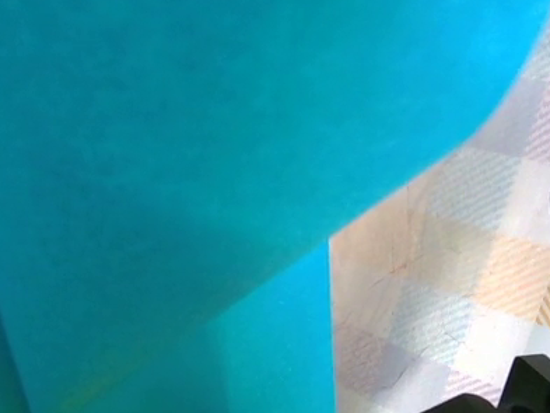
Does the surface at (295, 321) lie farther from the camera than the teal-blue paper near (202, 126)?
yes
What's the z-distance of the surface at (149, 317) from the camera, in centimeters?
approximately 7.1 cm
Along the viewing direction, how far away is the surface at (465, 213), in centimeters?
approximately 20.9 cm
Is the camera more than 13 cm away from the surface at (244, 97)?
no
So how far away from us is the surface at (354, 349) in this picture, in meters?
approximately 0.150 m
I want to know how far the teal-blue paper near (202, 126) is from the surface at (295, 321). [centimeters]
approximately 4.7 cm
